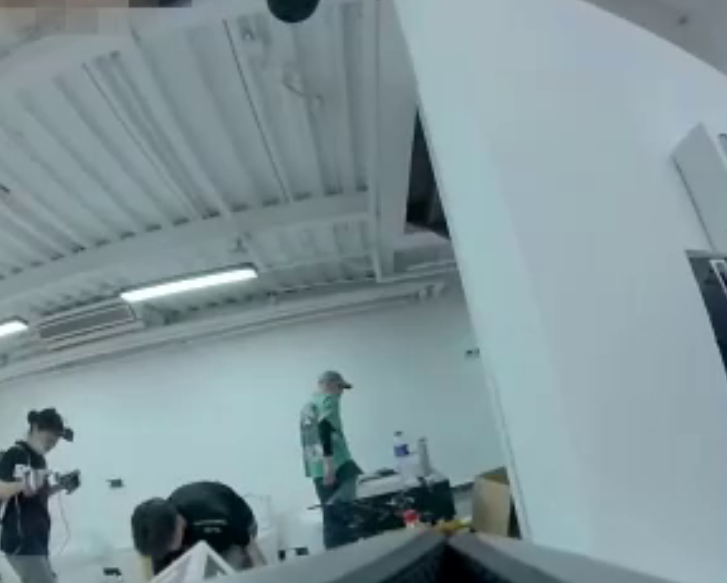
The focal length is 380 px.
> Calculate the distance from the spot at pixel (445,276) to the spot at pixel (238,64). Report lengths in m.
2.42
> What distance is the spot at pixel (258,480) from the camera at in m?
3.29
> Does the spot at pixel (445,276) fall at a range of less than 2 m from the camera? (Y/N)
N.
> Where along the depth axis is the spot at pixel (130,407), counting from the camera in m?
3.60
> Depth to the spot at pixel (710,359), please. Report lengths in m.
0.32
